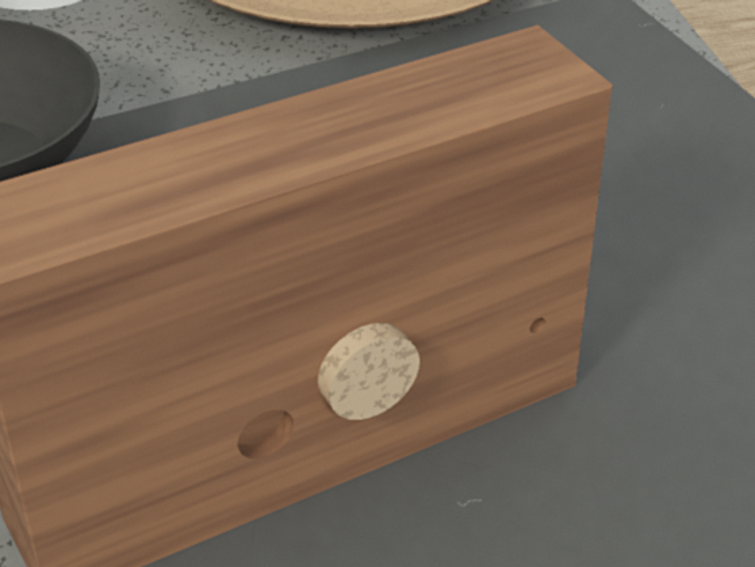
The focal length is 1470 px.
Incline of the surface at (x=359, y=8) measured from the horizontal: 3°
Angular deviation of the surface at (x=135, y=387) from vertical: 0°
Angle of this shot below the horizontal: 40°
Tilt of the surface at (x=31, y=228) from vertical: 90°
